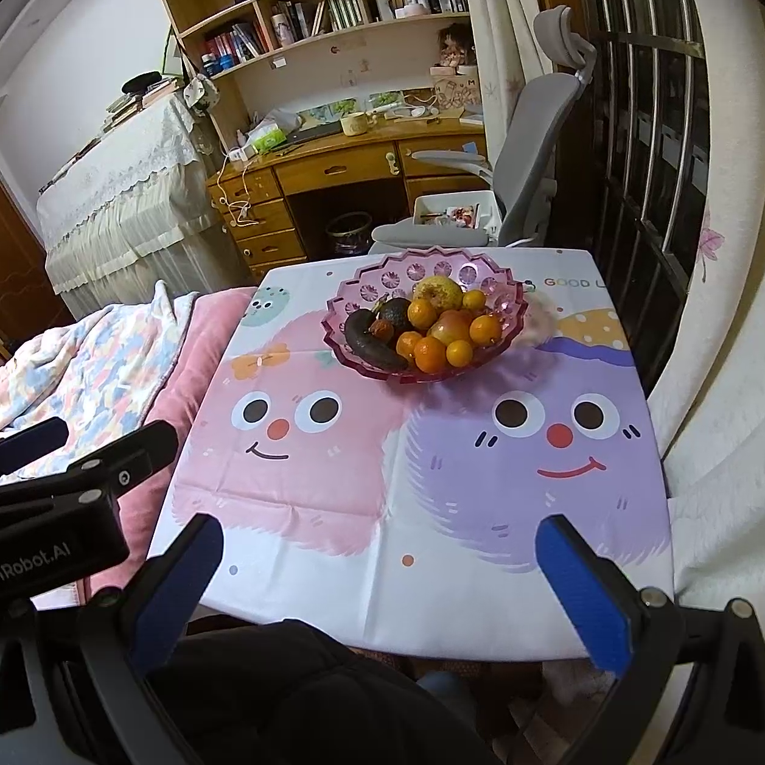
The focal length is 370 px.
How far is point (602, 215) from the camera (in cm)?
75.7
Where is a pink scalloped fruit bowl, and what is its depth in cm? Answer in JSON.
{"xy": [393, 275], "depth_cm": 57.3}
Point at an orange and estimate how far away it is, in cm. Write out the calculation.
Position in the image: (430, 353)
Edge pixels: (428, 337), (432, 374)
Apparent size = √((432 − 428)² + (374 − 337)²) = 37 px
True size ≈ 4.5 cm
Depth = focal length × true size / apparent size = 370 × 4.5 / 37 = 45.0 cm
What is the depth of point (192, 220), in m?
1.375
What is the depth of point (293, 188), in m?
1.276
